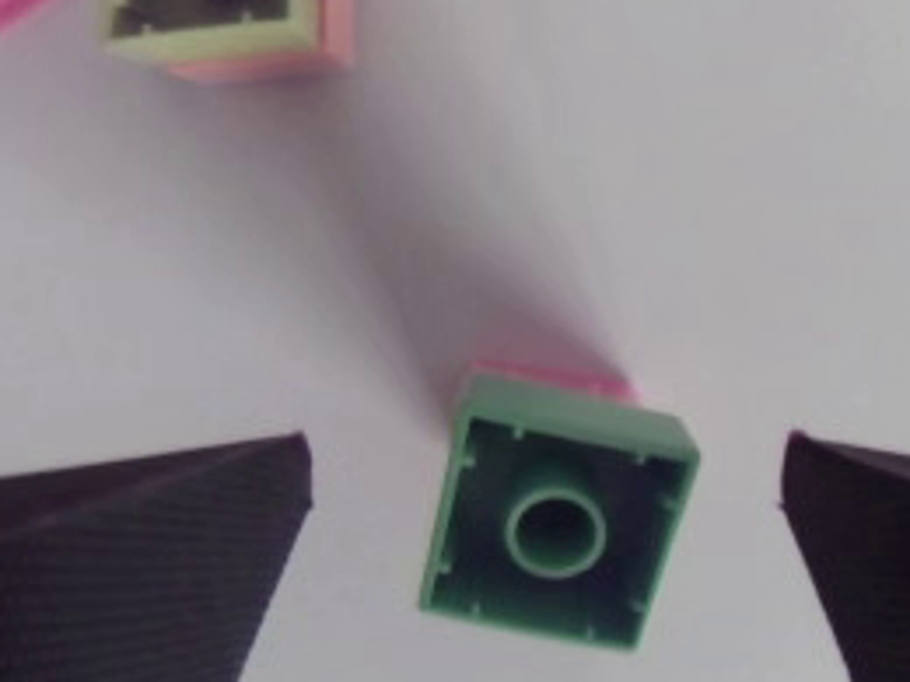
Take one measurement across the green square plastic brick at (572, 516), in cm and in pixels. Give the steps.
Physical size ≈ 3.1 cm
Opposite edges: (447, 488), (669, 538)
Apparent size = sqrt((669 - 447)^2 + (538 - 488)^2) = 228 px
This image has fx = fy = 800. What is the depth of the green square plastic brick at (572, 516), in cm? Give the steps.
Depth = focal length * physical size / apparent size = 800 * 3.1 / 228 = 10.9 cm
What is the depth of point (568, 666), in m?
0.158
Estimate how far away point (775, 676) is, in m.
0.159
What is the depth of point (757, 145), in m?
0.151
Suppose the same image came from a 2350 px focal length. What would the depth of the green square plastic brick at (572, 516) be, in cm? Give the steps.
Depth = focal length * physical size / apparent size = 2350 * 3.1 / 228 = 32.0 cm
